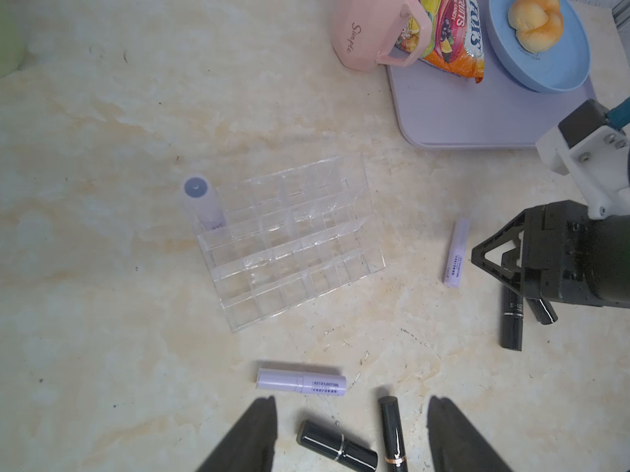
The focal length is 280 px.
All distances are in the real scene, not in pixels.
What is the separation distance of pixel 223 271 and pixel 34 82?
8.54 inches

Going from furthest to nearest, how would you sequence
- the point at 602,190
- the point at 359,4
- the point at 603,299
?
1. the point at 359,4
2. the point at 602,190
3. the point at 603,299

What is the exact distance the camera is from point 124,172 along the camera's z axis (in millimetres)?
267

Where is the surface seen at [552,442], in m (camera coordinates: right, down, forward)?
(0.278, 0.226, 0.288)

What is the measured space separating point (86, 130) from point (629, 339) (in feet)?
2.25

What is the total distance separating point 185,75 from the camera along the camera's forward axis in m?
0.30

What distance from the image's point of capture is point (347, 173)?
0.31 metres

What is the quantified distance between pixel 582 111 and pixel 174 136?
0.35 m

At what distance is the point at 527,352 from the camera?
1.009 ft

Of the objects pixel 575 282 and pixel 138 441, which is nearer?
pixel 575 282

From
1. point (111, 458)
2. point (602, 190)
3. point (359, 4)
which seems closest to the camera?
point (602, 190)

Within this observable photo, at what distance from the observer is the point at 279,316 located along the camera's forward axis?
10.40 inches

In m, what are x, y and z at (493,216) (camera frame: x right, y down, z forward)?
(0.233, -0.024, 0.340)

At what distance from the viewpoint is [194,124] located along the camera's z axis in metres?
0.29

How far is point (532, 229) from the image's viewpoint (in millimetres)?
198

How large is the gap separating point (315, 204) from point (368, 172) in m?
0.08

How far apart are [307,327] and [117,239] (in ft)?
0.59

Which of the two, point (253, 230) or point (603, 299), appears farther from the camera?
point (253, 230)

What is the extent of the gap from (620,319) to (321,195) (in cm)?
45.6

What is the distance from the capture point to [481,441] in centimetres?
6.6

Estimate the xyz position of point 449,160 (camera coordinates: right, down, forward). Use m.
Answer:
(0.174, -0.090, 0.344)

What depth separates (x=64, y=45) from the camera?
0.28 m

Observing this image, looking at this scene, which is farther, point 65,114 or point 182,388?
point 65,114
